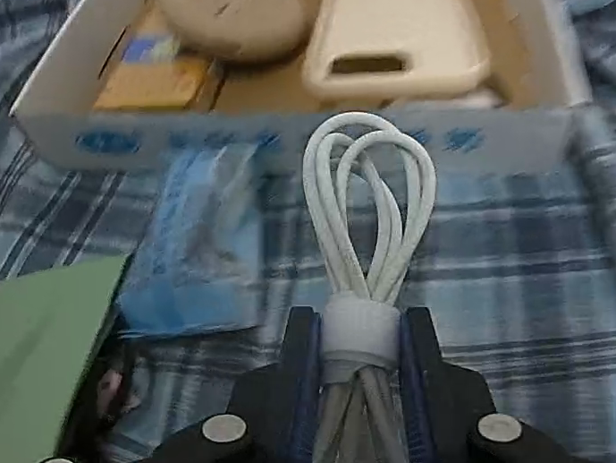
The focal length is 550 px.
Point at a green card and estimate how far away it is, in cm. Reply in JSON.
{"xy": [19, 381], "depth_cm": 13.6}
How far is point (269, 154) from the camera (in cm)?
21.6
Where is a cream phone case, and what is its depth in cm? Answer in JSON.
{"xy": [399, 32], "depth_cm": 25.5}
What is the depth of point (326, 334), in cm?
11.2
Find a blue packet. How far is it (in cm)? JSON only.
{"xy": [198, 252], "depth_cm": 16.2}
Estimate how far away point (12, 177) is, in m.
0.24
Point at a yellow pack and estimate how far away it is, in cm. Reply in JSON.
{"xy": [157, 86], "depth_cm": 24.1}
